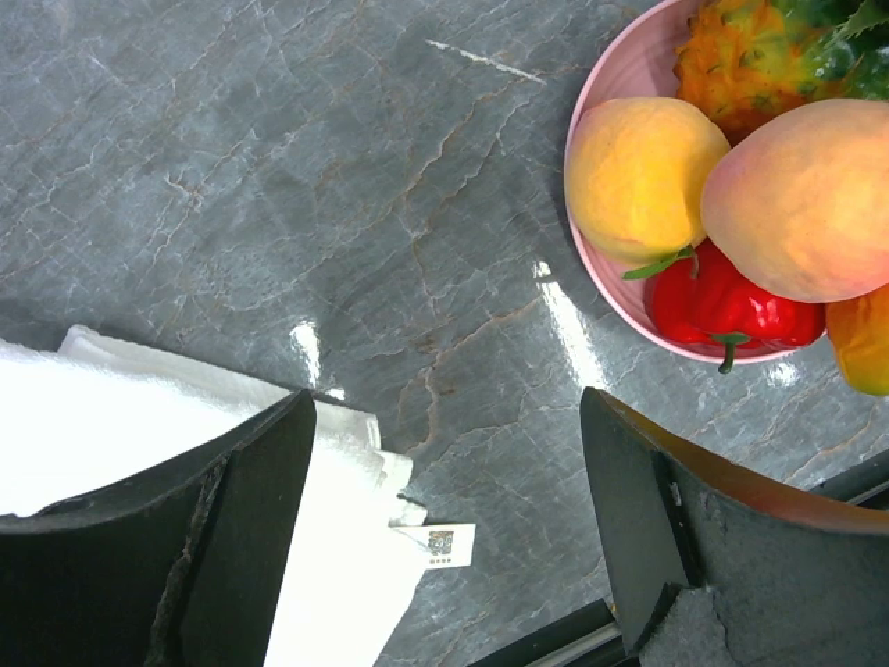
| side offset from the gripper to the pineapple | right by 13 centimeters |
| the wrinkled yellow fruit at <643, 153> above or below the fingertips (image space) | above |
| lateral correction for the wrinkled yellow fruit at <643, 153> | right by 8 centimeters |
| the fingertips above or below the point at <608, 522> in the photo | above |
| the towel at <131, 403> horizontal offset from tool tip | left by 14 centimeters |
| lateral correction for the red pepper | right |
